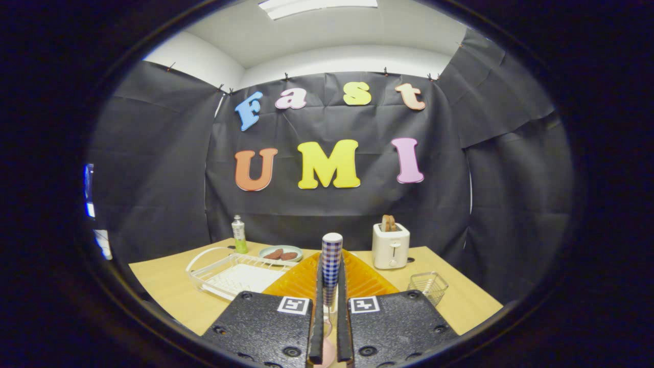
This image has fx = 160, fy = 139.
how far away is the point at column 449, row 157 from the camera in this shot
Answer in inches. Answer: around 32.6 inches
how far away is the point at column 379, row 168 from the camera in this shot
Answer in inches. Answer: around 34.9 inches
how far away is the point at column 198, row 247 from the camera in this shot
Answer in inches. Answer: around 29.8 inches
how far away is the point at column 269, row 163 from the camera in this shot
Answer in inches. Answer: around 36.9 inches
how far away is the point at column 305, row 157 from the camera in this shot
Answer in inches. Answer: around 36.7 inches
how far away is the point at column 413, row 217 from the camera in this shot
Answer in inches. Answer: around 33.0 inches
